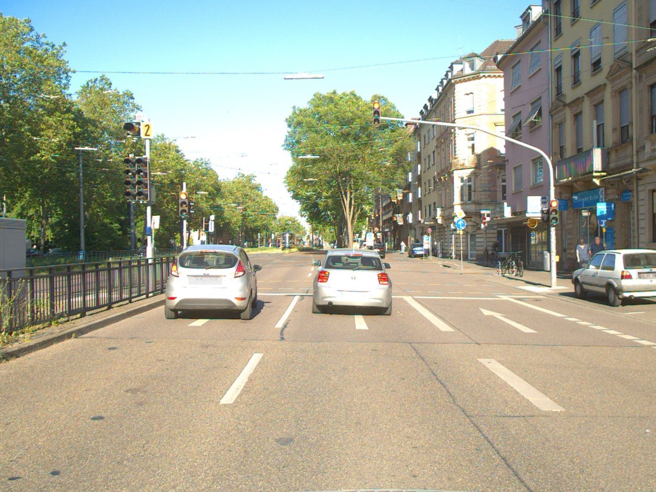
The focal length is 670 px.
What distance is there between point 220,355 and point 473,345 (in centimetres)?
401

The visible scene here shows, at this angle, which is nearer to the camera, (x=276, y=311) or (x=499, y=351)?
(x=499, y=351)

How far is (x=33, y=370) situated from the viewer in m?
8.04

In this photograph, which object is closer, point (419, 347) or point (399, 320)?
point (419, 347)

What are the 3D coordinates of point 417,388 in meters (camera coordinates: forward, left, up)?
(7.26, -0.97, -1.48)

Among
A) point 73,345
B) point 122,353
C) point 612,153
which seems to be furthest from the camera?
point 612,153

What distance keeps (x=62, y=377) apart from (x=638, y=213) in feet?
75.5

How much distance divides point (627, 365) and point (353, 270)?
6.58 metres

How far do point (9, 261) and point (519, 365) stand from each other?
767cm

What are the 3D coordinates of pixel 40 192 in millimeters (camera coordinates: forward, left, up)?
(55704, 23449, 4156)

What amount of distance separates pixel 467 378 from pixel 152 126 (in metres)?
12.5

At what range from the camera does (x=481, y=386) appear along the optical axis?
758 centimetres

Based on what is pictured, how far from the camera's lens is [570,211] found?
106ft

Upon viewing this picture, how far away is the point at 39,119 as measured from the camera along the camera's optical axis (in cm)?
5244

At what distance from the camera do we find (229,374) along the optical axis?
7923 mm

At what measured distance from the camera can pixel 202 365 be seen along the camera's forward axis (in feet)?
27.6

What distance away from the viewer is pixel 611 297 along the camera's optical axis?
17.6m

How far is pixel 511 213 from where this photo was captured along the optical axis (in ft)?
141

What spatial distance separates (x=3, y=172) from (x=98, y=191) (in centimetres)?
2867

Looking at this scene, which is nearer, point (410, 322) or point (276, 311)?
point (410, 322)

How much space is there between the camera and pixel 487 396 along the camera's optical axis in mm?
6929

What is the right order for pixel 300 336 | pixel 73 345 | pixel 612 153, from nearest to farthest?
pixel 73 345, pixel 300 336, pixel 612 153

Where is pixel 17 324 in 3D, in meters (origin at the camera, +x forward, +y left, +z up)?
(10.03, 4.55, -1.09)
